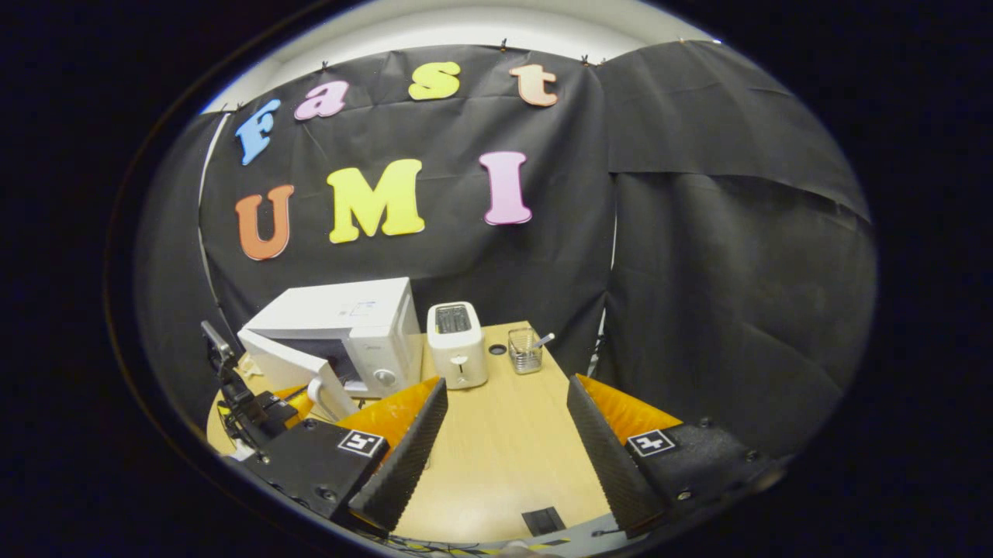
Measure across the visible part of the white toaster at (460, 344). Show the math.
Real size ≈ 11.8 cm
Edge pixels: (429, 349), (482, 342)
Size in the image = √((482 - 429)² + (349 - 342)²) = 53 px
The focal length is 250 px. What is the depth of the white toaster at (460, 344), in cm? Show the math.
Distance from the camera = focal length · real size / size in the image = 250 · 11.8 / 53 = 55.7 cm
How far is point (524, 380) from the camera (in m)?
0.583
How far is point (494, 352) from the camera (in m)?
0.699
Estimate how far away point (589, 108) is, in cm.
72.6
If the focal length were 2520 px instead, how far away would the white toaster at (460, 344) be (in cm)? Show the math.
Distance from the camera = focal length · real size / size in the image = 2520 · 11.8 / 53 = 561.1 cm
